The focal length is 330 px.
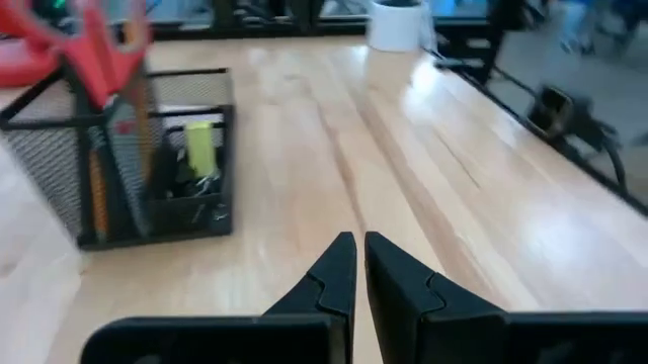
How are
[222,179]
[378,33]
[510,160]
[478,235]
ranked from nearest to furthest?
[478,235] < [222,179] < [510,160] < [378,33]

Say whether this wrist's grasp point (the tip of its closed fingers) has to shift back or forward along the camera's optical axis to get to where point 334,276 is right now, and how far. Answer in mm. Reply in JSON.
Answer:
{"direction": "back", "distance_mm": 37}

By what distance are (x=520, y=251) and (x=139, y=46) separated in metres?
0.31

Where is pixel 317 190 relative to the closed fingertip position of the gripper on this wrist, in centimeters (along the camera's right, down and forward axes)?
(-1.8, -1.5, 17.0)

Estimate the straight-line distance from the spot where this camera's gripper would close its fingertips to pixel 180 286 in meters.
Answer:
0.15

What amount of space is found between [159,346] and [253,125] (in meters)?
0.34

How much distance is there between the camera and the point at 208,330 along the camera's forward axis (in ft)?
0.12

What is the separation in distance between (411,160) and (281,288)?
0.18 meters

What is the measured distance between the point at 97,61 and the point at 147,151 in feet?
0.21

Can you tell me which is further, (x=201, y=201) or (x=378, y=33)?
(x=378, y=33)

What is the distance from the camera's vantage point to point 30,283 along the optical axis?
0.667ft

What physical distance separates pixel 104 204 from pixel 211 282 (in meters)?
0.09

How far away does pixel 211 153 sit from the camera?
280 mm

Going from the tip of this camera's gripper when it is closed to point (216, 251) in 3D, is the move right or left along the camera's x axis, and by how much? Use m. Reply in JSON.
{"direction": "left", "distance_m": 0.087}

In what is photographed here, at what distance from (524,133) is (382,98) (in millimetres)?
170

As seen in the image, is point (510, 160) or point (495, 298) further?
point (510, 160)

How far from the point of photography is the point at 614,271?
22.1 cm

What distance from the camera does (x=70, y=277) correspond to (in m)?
0.21

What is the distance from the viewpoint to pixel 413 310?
0.208 feet

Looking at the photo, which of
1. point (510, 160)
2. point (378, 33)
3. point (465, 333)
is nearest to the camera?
point (465, 333)

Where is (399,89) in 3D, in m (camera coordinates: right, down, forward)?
(0.099, -0.132, 0.448)

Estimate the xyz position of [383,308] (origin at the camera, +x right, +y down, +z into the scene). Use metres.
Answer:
(0.015, 0.032, 0.085)

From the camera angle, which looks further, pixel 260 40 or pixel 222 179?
pixel 260 40

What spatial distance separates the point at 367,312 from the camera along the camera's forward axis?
7.66 inches

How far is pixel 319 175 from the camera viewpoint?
294mm

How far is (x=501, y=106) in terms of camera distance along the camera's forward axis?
415mm

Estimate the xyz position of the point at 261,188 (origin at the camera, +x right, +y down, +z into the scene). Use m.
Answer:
(-0.055, 0.002, 0.278)
